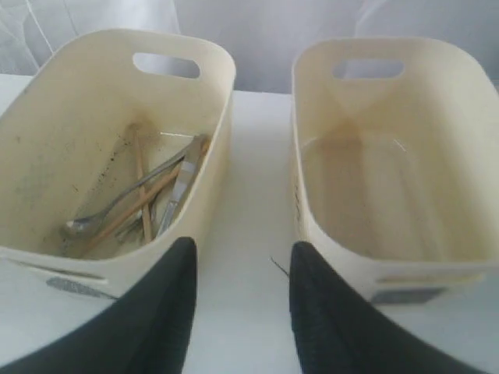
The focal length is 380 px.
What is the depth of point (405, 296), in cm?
33.4
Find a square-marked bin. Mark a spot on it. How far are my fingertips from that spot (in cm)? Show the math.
Where the fingertips would meet: at (253, 279), depth ≈ 12.0 cm
Square-marked bin: at (66, 151), depth ≈ 39.3 cm
Ahead = object depth - fingertip depth = 39.3 - 12.0 = 27.3 cm
Right of the fingertips ≈ -18.6 cm
Down from the fingertips ≈ -5.4 cm
Total distance = √(ahead² + right² + down²) = √(27.3² + (-18.6)² + (-5.4)²) = 33.5 cm
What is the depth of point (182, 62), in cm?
42.1
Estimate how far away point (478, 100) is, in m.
0.323
